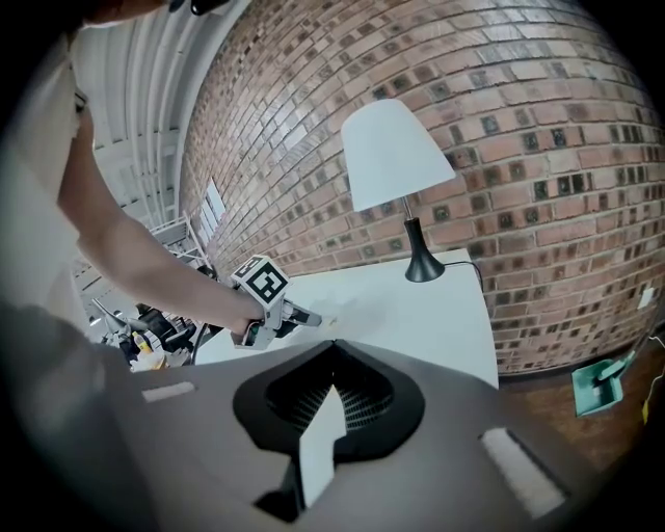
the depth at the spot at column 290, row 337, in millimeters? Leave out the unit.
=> 347
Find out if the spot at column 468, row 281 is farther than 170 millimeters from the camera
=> yep
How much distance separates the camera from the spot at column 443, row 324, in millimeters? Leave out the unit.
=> 204
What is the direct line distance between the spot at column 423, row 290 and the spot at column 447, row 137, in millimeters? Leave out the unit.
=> 373
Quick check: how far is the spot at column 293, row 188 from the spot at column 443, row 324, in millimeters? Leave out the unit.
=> 641
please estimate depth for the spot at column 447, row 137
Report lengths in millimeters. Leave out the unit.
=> 267
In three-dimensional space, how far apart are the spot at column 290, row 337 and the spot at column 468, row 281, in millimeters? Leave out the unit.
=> 405
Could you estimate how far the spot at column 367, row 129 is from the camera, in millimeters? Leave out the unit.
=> 208
